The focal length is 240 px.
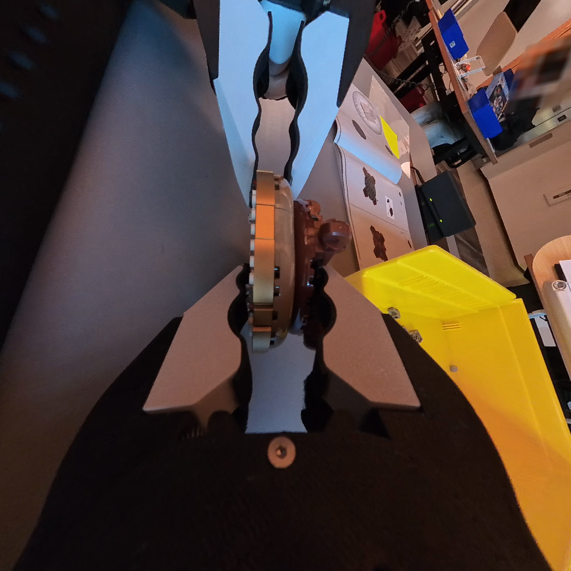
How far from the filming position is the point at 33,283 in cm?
11.5

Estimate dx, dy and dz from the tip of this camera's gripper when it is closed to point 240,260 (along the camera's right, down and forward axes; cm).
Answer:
(-3.4, -0.7, 3.7)

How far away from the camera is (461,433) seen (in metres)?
0.057

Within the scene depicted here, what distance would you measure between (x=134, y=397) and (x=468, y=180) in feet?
20.990

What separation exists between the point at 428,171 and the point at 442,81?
6.948 feet

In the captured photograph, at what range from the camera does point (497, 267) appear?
416.2 cm

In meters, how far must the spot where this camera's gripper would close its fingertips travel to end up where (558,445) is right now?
0.405

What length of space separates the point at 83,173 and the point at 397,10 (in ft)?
13.131

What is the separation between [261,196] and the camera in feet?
0.332

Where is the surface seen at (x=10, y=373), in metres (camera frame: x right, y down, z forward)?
(-0.118, 0.038, 0.103)

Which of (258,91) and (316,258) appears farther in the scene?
(258,91)

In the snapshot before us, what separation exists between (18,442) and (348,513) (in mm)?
136

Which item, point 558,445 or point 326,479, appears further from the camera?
point 558,445

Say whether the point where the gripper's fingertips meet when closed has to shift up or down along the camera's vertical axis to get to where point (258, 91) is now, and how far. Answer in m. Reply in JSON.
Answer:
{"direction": "up", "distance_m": 0.115}

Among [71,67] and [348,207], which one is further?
[348,207]

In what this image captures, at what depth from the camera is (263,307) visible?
9.8 cm

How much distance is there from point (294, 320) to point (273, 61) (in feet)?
0.550

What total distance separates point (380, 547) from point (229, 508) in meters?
0.026

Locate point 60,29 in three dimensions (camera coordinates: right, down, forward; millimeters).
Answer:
(-126, -144, 134)

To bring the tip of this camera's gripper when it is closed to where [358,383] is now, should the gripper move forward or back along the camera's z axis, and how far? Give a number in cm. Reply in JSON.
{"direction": "back", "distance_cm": 8.5}

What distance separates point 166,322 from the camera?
14.5cm

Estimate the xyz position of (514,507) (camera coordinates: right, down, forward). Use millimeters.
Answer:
(44, 42, 46)

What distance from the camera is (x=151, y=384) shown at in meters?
0.068

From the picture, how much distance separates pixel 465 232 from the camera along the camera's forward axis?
143.76 inches

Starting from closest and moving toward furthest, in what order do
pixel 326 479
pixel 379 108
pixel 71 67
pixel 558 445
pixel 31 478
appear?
pixel 326 479 < pixel 31 478 < pixel 71 67 < pixel 558 445 < pixel 379 108

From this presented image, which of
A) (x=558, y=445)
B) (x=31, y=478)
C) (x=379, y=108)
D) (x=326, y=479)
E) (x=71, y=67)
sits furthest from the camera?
(x=379, y=108)

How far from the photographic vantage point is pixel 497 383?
13.08 inches
